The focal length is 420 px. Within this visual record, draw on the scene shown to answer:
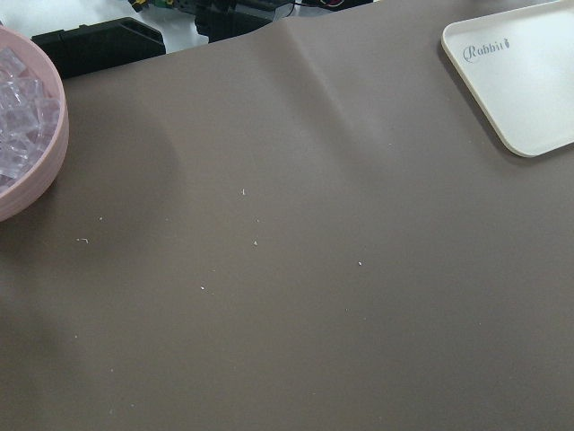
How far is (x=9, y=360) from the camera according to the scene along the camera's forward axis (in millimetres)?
361

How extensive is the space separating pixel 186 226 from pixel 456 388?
317 millimetres

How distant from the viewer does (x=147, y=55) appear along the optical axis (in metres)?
0.503

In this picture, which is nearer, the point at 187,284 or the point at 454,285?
the point at 187,284

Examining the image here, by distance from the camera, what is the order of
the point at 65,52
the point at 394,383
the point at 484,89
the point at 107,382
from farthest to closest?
the point at 484,89
the point at 65,52
the point at 394,383
the point at 107,382

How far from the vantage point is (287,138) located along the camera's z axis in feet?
1.597

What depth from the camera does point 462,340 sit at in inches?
17.06

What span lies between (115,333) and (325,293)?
0.204 metres

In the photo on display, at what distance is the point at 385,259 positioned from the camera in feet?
1.484

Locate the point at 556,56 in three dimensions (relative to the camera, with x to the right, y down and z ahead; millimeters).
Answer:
(396, -238, 611)

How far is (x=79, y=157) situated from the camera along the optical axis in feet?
1.437

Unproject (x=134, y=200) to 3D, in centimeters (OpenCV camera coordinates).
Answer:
(-15.8, -1.8, 43.1)

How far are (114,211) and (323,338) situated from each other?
0.246m

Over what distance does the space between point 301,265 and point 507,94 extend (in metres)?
0.380

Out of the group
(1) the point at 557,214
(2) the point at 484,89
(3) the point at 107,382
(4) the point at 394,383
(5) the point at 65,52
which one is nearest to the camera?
(3) the point at 107,382

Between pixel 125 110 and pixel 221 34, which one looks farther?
pixel 221 34

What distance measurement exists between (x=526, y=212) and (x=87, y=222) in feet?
1.629

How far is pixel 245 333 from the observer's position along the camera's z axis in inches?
15.79

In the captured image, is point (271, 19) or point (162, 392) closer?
point (162, 392)

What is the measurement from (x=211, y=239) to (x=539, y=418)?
0.378 meters

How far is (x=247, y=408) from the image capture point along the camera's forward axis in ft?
1.241

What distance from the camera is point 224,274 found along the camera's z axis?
418 mm

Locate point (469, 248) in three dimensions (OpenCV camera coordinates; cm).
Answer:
(20.6, 3.4, 47.3)
